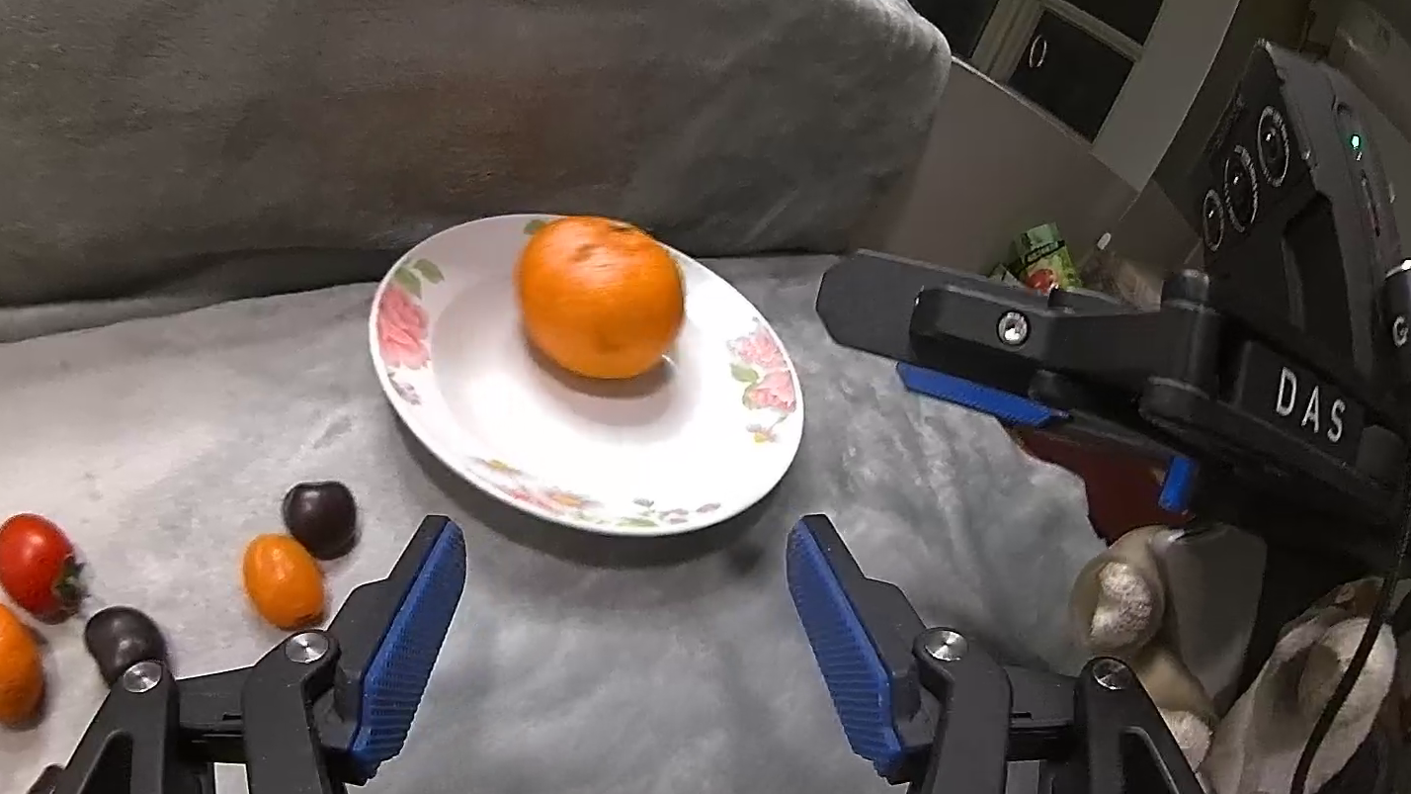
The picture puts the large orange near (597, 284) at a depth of 23 centimetres.
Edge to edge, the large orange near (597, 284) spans 7 centimetres.
